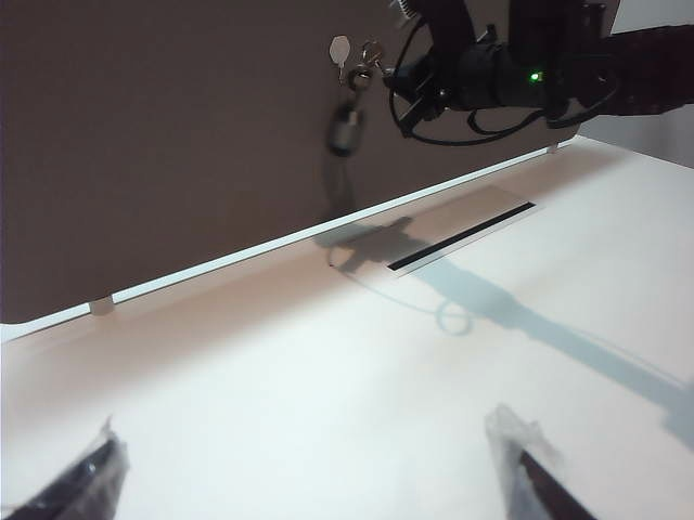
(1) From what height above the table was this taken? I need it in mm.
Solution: 345 mm.
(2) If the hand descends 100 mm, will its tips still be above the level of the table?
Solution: Yep.
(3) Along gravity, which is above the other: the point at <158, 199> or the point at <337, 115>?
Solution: The point at <337, 115>.
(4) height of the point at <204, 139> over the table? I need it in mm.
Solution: 173 mm.
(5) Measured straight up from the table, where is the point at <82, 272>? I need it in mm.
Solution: 59 mm.
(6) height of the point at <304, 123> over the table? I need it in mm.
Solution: 172 mm.
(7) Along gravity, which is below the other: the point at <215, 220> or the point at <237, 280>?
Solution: The point at <237, 280>.
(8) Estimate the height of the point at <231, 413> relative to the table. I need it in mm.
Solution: 0 mm.
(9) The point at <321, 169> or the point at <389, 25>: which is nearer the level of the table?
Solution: The point at <321, 169>.
